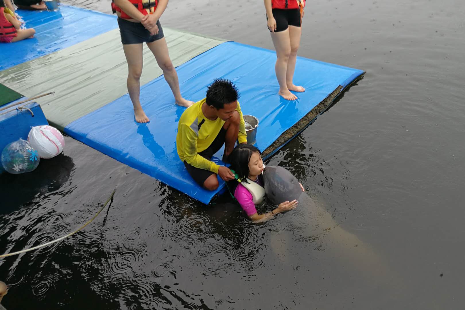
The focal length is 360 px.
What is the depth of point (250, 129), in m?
4.066
